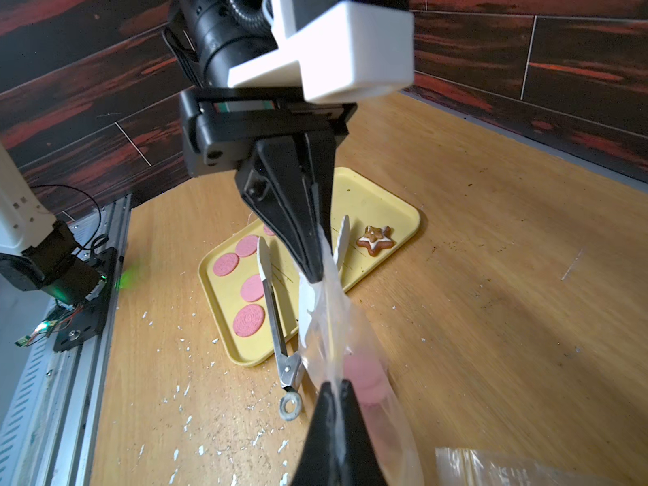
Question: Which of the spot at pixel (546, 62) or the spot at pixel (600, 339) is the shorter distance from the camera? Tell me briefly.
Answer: I'd say the spot at pixel (600, 339).

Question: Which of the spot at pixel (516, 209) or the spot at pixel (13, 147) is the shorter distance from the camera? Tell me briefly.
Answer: I'd say the spot at pixel (516, 209).

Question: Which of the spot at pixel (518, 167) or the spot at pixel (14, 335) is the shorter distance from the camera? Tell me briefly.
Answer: I'd say the spot at pixel (518, 167).

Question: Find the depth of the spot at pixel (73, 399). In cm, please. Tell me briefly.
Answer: The depth is 36.7 cm.

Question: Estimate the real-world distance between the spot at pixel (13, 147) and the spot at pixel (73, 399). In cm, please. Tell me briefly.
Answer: About 54.4 cm.

